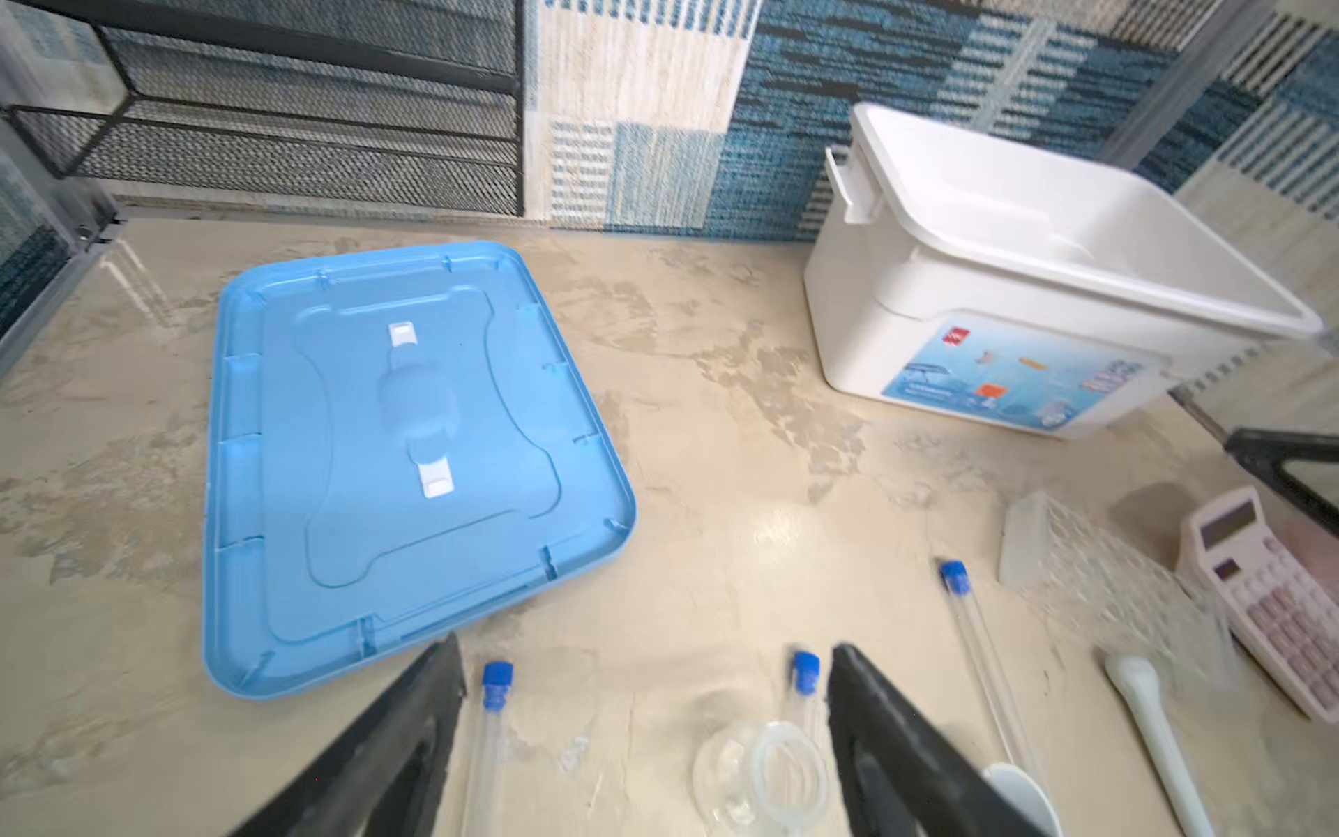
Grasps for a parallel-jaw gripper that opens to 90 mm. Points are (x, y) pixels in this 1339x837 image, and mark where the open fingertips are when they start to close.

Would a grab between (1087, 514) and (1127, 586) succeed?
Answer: Yes

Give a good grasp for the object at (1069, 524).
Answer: [[1075, 505], [1101, 582]]

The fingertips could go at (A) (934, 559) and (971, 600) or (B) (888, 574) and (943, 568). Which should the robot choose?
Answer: A

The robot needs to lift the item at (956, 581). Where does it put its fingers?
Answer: [[916, 574], [986, 587]]

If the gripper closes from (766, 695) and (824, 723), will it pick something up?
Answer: No

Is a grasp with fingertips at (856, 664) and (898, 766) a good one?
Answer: No

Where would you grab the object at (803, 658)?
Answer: [[774, 663], [828, 686]]

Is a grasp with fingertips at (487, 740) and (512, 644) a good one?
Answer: Yes

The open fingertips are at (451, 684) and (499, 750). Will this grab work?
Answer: No

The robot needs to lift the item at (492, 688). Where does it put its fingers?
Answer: [[462, 685], [531, 693]]

